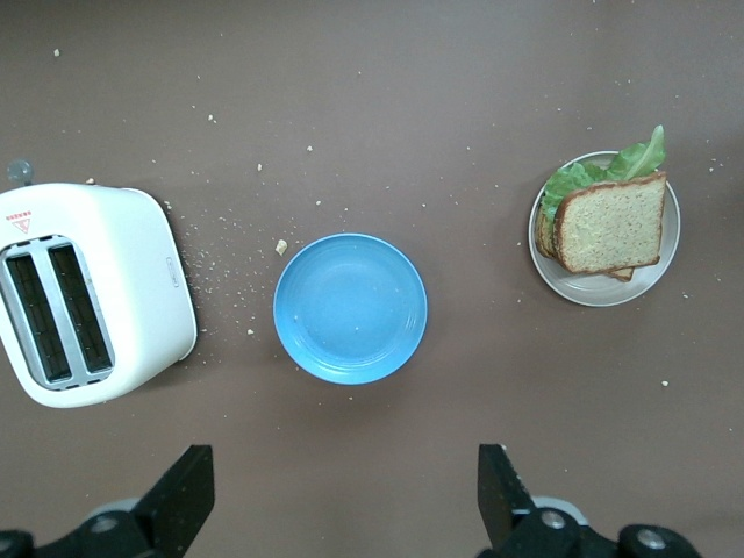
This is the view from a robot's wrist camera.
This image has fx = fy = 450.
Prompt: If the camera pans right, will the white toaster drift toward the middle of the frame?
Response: no

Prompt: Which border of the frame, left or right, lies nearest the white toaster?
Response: left

